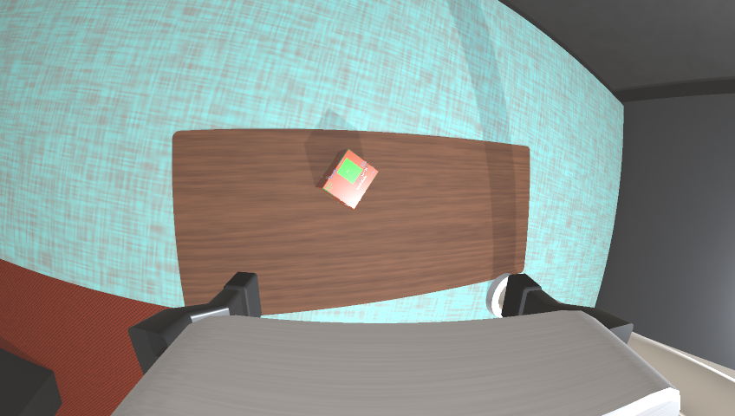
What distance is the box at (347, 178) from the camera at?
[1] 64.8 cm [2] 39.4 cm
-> [2] 39.4 cm
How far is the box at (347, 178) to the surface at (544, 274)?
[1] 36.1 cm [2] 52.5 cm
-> [2] 52.5 cm
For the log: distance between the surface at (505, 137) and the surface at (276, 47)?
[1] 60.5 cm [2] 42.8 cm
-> [2] 42.8 cm
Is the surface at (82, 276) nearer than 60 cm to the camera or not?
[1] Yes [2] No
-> [1] Yes
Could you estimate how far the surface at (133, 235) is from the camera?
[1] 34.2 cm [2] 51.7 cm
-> [1] 34.2 cm
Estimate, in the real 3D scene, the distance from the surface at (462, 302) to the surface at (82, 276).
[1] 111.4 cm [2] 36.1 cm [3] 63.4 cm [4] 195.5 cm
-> [3] 63.4 cm
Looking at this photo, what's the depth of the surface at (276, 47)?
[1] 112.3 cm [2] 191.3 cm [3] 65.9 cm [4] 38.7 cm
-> [4] 38.7 cm
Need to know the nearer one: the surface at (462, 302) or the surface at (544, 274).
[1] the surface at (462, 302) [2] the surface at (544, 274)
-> [1] the surface at (462, 302)
